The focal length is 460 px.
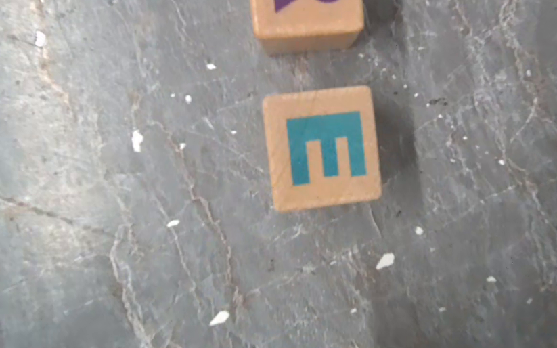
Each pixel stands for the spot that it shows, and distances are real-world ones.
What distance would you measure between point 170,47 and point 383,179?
3.12 inches

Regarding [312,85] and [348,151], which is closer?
[348,151]

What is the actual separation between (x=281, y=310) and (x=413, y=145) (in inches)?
2.65

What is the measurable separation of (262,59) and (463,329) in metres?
0.110

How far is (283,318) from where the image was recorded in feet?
0.515

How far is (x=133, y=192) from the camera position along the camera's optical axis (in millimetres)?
156

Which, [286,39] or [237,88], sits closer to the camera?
[286,39]

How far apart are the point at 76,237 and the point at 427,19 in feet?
0.426

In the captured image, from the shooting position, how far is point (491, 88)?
145mm

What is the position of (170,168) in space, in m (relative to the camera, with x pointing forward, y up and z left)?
(0.155, 0.002, 0.032)

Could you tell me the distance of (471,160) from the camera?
14.8cm

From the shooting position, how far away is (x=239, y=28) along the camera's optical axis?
14.9 cm

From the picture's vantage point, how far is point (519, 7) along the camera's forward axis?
141 mm

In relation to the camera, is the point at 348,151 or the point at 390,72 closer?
the point at 348,151

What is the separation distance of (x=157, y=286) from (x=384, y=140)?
8.5 centimetres

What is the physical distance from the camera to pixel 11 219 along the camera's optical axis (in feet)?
0.523

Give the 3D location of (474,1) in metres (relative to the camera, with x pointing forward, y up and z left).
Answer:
(0.142, 0.055, -0.067)

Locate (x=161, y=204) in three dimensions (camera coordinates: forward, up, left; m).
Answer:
(0.156, -0.008, 0.035)

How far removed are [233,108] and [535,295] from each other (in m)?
0.121

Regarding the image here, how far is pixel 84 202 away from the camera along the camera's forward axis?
15.7 cm

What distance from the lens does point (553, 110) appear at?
14.4cm
